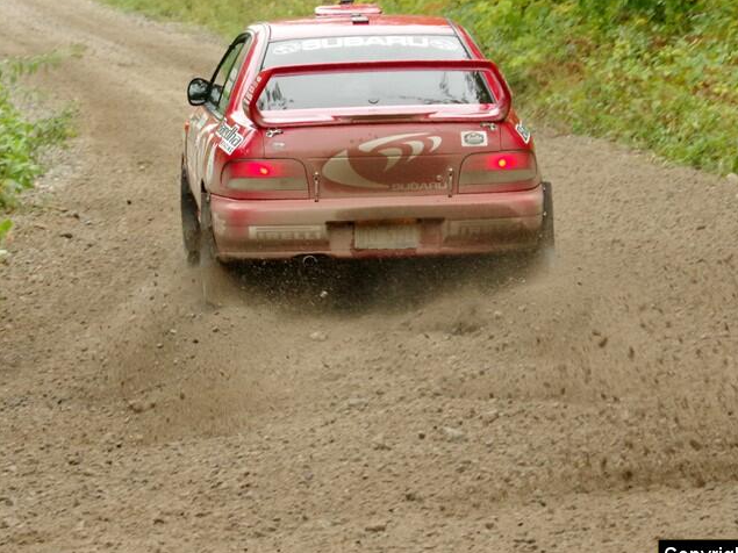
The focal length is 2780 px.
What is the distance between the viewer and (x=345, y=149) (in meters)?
15.0

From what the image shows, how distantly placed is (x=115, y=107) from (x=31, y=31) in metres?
14.1

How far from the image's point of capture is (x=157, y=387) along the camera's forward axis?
14.0 m

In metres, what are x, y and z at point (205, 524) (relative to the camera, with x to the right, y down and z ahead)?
(-0.61, 0.92, 10.28)

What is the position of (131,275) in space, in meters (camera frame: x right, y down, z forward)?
(-1.63, 0.00, 19.07)

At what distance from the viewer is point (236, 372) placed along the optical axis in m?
14.1

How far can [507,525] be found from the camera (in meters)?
9.82

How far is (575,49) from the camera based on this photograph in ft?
103

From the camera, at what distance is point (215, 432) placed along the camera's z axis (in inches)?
495

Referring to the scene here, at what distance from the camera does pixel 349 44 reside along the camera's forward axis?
1692cm

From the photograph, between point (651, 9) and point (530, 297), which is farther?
point (651, 9)

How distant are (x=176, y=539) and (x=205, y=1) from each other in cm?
4361

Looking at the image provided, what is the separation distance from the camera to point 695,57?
27368mm

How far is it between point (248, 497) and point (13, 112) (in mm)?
21007

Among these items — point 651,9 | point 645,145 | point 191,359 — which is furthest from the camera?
point 651,9

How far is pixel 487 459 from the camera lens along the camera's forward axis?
1104 cm

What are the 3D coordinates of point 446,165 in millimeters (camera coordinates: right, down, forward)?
(426, -608, 15214)

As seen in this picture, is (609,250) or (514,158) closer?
(514,158)

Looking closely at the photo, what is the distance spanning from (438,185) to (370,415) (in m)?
3.09

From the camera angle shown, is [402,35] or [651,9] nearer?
[402,35]

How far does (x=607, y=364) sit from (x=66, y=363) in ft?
11.3

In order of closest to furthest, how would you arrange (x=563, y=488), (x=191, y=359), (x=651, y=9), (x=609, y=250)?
(x=563, y=488) < (x=191, y=359) < (x=609, y=250) < (x=651, y=9)

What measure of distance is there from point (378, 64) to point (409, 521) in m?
5.93
